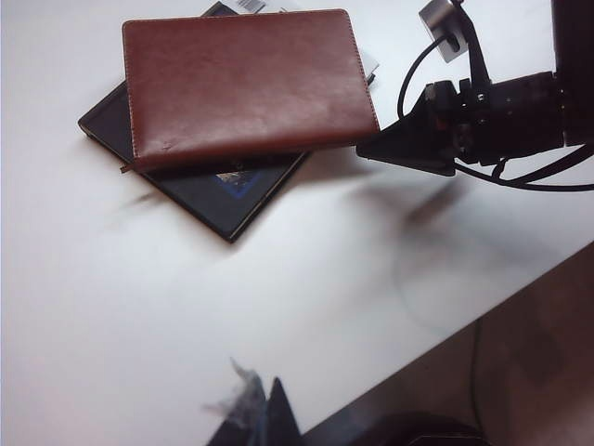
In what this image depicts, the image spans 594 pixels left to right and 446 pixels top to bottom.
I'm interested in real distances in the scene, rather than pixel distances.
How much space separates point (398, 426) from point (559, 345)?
50.6 cm

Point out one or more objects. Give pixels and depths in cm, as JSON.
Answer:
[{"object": "red book", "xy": [246, 84], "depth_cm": 39.1}, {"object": "black book", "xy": [209, 190], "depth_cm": 37.4}]

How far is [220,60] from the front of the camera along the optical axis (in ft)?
1.296

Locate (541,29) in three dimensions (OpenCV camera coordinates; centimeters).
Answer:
(29.1, -24.0, 52.0)

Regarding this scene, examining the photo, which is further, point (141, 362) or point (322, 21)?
point (322, 21)

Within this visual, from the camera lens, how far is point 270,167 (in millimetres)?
389

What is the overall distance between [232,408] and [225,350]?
0.045 meters

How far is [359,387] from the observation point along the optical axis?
0.357m

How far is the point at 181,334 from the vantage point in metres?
0.355

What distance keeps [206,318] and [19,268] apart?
162mm

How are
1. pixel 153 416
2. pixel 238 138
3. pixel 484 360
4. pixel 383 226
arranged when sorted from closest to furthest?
pixel 153 416 → pixel 238 138 → pixel 383 226 → pixel 484 360

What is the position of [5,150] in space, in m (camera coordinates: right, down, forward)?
(-0.276, -0.067, 0.389)

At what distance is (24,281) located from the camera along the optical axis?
1.161ft

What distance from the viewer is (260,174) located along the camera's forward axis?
386 mm

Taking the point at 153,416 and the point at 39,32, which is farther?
the point at 39,32

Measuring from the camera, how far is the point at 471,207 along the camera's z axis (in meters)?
0.427

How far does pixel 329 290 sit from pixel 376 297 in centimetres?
4.4

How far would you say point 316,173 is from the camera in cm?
41.8
